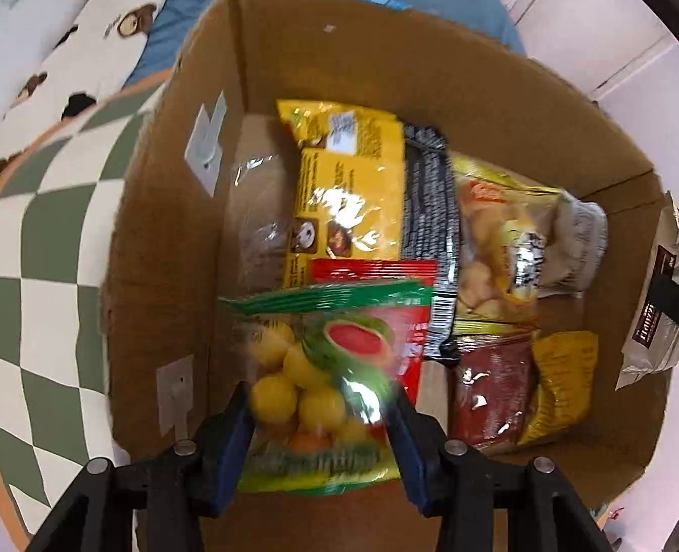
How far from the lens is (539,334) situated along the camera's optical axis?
0.197 meters

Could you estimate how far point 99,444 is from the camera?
149mm

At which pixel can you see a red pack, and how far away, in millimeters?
[487, 393], 185 millimeters

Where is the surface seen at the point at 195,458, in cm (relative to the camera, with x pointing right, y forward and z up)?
(-3.7, 6.4, -4.7)

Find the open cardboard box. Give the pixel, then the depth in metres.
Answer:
[154,267], 0.096 metres

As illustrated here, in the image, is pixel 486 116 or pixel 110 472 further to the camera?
pixel 486 116

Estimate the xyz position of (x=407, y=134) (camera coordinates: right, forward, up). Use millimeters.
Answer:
(40, 164, 82)

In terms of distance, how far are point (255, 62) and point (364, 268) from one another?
129 mm

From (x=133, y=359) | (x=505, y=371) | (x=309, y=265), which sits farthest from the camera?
(x=505, y=371)

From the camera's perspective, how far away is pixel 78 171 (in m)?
0.164

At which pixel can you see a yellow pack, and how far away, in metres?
[346,176], 0.152 metres

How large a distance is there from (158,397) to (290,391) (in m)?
0.056

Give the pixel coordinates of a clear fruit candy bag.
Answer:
(323, 368)

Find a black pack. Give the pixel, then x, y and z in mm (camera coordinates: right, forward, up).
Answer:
(432,216), at (51, 165, 33)

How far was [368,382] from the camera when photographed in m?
0.094

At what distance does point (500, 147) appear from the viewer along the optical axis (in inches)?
7.83

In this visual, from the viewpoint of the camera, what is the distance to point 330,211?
15.0 cm

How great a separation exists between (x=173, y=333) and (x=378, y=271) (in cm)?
9.8

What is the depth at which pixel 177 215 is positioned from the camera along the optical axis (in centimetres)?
11.2

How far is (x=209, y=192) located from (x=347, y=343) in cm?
10.8

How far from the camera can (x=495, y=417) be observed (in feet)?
0.602

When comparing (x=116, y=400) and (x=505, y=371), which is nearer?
(x=116, y=400)
